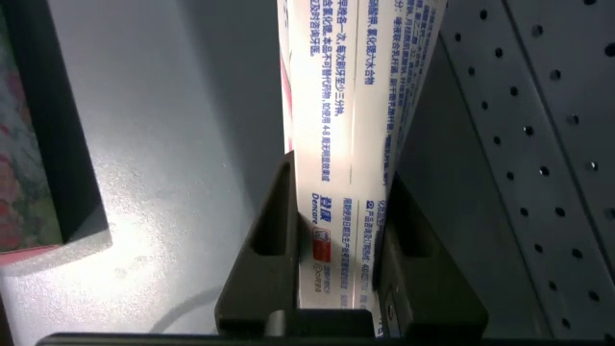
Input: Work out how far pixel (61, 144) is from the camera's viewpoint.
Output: 16.3 cm
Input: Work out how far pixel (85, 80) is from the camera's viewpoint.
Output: 16.9 cm
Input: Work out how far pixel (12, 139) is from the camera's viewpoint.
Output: 14.1 cm
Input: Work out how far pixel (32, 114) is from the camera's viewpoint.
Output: 16.2 cm
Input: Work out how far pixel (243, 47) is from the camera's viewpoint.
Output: 18.8 cm
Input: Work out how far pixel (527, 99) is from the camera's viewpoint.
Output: 16.8 cm
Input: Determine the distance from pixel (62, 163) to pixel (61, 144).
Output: 1.0 cm
